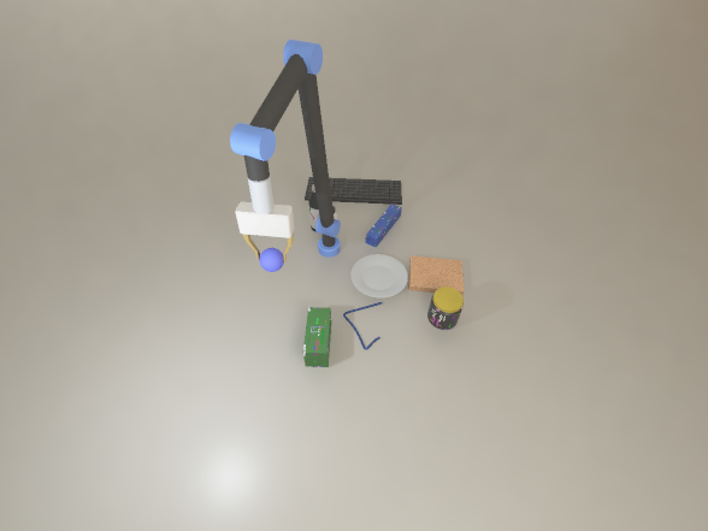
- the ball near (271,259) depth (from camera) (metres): 0.9
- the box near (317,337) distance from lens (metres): 1.0
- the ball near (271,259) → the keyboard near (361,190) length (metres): 0.7
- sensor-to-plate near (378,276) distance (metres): 1.2
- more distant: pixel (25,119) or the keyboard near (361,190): pixel (25,119)
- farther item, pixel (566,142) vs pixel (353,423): pixel (566,142)
